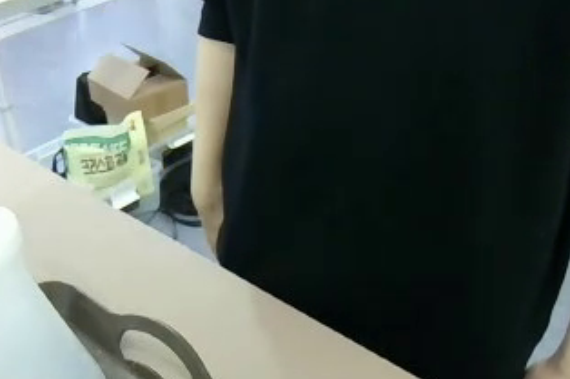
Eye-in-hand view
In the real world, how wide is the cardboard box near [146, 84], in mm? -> Somewhere near 317 millimeters.
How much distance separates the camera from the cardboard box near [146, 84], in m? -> About 2.240 meters from the camera.
